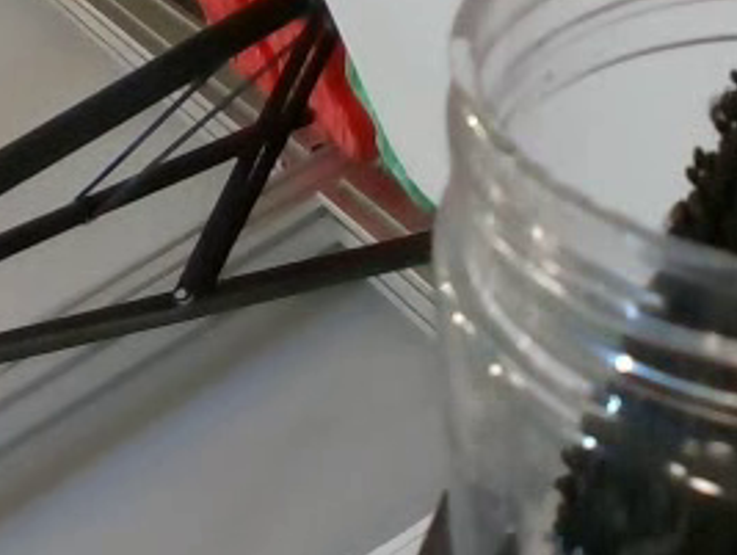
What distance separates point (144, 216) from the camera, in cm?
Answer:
~123.6 cm
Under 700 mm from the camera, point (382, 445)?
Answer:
Nope
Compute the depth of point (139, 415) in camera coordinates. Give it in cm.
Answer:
~113.2 cm
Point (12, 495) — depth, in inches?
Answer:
~43.6 in
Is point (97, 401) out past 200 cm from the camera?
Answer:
Nope
